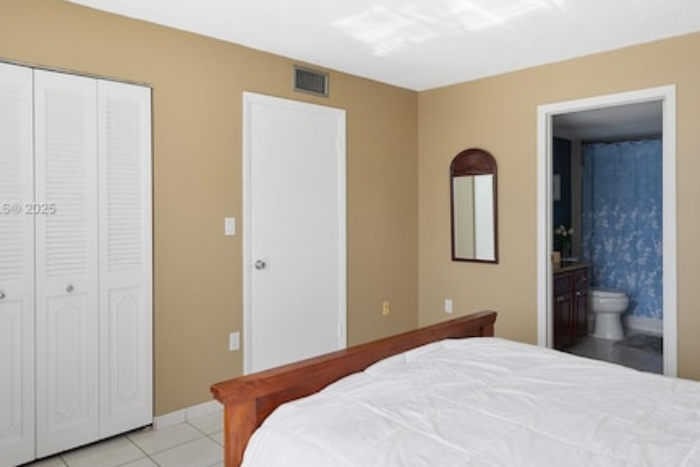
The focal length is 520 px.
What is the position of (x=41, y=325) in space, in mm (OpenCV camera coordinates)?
(-1585, 466, 2760)

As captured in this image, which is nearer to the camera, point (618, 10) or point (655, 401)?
point (655, 401)

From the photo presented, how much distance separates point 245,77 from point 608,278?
4.59 m

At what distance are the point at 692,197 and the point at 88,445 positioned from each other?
12.7 feet

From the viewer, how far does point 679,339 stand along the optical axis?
3315 millimetres

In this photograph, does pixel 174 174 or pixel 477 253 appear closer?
pixel 174 174

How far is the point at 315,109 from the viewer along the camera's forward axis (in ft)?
12.9

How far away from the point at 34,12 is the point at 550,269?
144 inches

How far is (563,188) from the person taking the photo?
19.0 feet

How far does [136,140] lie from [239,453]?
1.99 metres

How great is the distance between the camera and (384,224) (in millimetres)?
4501

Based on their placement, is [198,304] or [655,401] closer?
[655,401]

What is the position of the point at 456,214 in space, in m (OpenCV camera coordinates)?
(0.93, -0.17, 4.49)

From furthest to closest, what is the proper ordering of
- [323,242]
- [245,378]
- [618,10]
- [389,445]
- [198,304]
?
[323,242] → [198,304] → [618,10] → [245,378] → [389,445]

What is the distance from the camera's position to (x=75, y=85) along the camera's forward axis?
9.24ft

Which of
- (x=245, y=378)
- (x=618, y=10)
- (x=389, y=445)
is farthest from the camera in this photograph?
(x=618, y=10)

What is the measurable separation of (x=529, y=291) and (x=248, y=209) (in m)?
2.21

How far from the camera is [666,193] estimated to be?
3.35 metres

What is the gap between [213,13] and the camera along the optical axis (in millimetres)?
2937

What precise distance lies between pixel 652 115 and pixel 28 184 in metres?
4.99

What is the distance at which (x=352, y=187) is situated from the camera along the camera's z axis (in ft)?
13.9

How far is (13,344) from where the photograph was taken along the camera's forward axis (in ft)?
8.77

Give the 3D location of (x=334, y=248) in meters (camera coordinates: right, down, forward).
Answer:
(-0.12, 0.12, 4.13)
